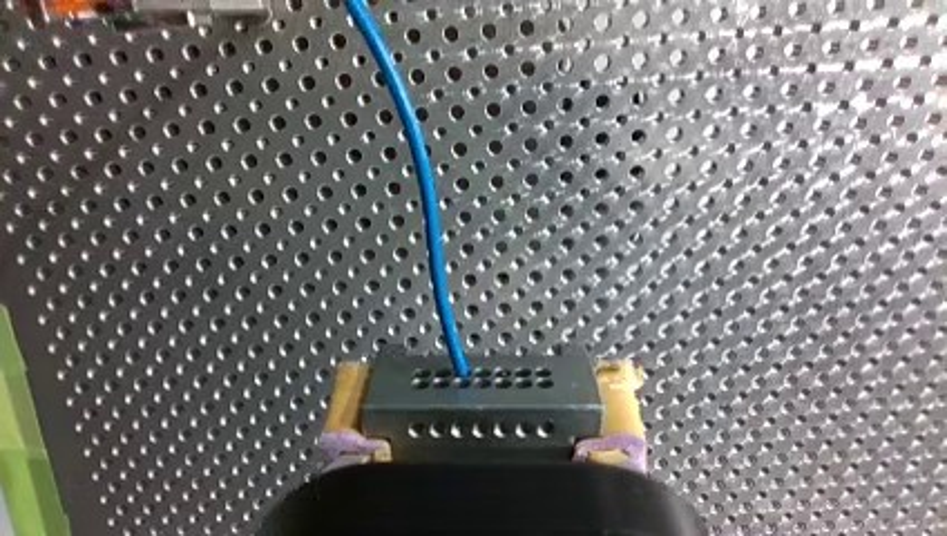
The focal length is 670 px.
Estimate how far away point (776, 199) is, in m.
0.389
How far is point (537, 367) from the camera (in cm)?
12.2
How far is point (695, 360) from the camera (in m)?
0.430
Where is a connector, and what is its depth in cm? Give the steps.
Pixel: (481, 405)
Opposite edges: (361, 401), (602, 410)
Size in pixels = sqrt((602 - 361)^2 + (410 - 401)^2) = 241 px
Actual size ≈ 4.1 cm
Depth = focal length * actual size / size in pixels = 670 * 4.1 / 241 = 11.4 cm
